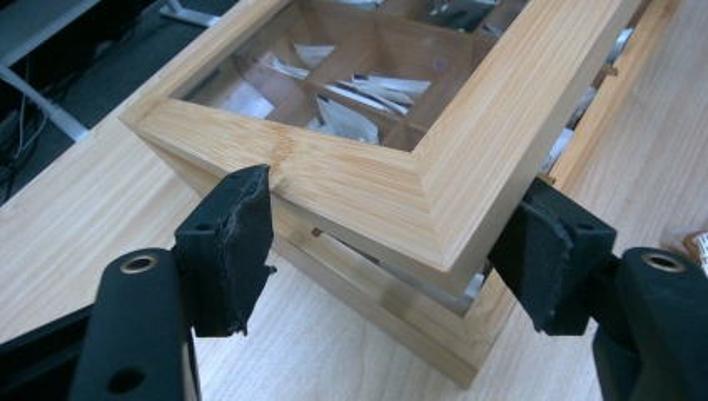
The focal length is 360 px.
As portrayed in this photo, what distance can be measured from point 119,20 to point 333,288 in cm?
226.8

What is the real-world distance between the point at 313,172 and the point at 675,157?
23.3 cm

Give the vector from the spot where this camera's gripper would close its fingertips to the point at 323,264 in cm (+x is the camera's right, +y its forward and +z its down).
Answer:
(-2.3, 3.6, 2.0)

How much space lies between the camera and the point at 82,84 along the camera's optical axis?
1.711 m

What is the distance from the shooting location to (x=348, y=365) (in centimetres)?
19.5

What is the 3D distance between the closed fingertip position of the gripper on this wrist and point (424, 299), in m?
0.038

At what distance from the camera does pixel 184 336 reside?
0.056 metres

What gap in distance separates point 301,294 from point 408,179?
150 millimetres

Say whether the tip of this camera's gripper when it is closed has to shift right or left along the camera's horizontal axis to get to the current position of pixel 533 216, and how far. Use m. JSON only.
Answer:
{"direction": "right", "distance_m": 0.030}

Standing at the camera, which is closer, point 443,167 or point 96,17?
point 443,167

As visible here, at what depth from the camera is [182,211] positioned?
280 mm

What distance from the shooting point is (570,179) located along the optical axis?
14.5cm

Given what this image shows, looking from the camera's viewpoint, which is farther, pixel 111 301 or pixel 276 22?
pixel 276 22

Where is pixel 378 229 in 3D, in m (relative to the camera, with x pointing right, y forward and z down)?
(0.006, 0.088, 0.007)

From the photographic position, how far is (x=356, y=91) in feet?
0.715

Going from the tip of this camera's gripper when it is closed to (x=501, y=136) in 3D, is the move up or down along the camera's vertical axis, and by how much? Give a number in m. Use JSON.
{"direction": "up", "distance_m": 0.023}

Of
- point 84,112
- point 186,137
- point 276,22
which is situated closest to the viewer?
point 186,137

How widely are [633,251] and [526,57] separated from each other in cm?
6.0

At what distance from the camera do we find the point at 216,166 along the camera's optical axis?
0.151m

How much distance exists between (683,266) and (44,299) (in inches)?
13.85

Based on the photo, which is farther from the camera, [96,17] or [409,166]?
[96,17]

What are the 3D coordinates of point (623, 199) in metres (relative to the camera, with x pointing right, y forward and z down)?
(0.159, 0.210, 0.000)

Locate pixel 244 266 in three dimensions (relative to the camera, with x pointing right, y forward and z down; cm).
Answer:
(-2.5, 8.5, 1.6)

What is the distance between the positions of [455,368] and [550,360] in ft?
0.216

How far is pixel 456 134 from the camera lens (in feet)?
0.315

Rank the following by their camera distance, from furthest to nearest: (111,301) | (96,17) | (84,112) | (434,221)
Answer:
(96,17), (84,112), (434,221), (111,301)

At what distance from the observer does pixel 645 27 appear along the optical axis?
7.02 inches
